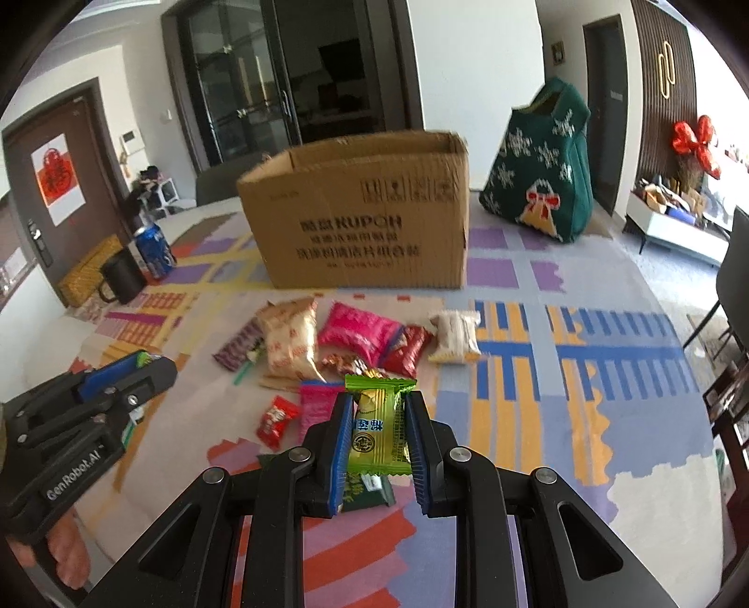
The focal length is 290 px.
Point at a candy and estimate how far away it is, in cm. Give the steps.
Position in the image: (404, 355)
Edges: (394, 344), (421, 355)
Size in pixels = √((421 - 394)² + (355 - 344)²) = 29 px
Actual size ≈ 2.4 cm
Distance = focal length × actual size / size in pixels = 290 × 2.4 / 29 = 24.0 cm
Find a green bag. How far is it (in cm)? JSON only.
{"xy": [539, 178], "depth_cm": 31.3}
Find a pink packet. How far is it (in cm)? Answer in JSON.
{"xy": [316, 395], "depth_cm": 22.0}
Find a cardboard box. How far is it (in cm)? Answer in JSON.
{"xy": [363, 210], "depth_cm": 25.3}
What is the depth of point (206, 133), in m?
1.39
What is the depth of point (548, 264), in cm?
32.5
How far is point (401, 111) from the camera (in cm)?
126.4
